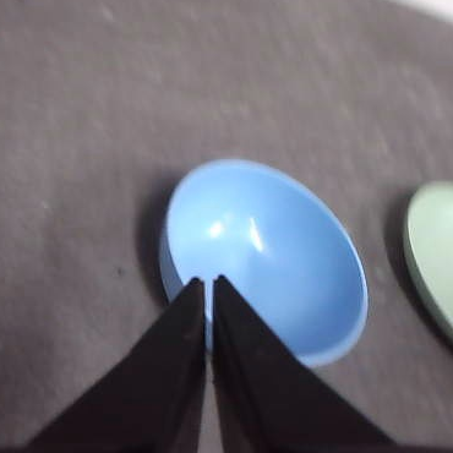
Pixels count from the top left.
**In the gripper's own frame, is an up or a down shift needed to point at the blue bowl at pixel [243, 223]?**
Down.

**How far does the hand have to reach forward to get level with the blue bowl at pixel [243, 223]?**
9.5 in.

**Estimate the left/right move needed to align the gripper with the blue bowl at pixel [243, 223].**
0.9 in right.

